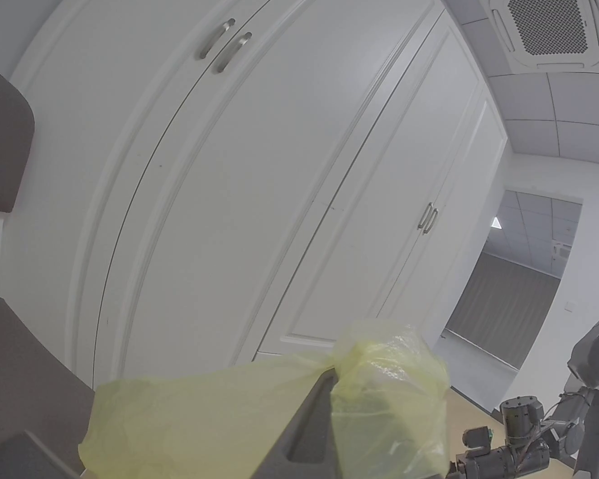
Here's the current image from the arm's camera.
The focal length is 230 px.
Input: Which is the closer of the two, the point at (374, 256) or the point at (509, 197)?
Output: point at (374, 256)
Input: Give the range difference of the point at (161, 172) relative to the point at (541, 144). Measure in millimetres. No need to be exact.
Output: -1199
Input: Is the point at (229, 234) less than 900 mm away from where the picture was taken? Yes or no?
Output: yes
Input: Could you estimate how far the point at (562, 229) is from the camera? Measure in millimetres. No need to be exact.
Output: 2391
